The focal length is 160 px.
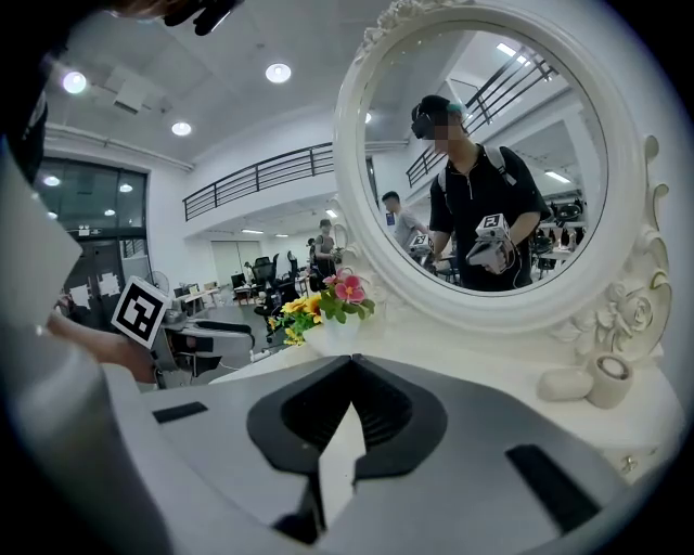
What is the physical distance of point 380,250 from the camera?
31.5cm

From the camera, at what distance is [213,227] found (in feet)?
12.575

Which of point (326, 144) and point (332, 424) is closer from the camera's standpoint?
point (332, 424)

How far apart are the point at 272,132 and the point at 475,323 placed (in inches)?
214.52

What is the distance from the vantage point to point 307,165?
11.126 feet

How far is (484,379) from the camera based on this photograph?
0.170 m

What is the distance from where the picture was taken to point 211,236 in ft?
14.226

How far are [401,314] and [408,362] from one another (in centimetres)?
9.9

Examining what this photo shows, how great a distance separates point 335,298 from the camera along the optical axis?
30.0 centimetres

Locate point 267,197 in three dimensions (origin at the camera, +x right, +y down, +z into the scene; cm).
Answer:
(-204.2, -191.1, 354.0)

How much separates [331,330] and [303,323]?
0.124 metres

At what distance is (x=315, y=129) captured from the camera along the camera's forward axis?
325.6 centimetres

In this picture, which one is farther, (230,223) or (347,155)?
(230,223)

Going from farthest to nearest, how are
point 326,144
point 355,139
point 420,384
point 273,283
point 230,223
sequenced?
1. point 230,223
2. point 326,144
3. point 273,283
4. point 355,139
5. point 420,384

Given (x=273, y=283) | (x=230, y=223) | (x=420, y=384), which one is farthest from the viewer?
(x=230, y=223)

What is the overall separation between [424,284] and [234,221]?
5.139 m

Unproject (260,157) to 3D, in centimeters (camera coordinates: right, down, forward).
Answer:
(-233.8, -306.9, 340.5)

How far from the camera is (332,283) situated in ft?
1.050

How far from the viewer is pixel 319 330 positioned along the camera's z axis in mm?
407

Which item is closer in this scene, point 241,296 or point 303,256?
point 241,296

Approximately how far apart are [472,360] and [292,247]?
17.705 ft

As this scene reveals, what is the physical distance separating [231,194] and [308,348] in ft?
16.561

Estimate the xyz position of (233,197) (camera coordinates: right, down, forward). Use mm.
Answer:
(-3128, -2089, 3600)
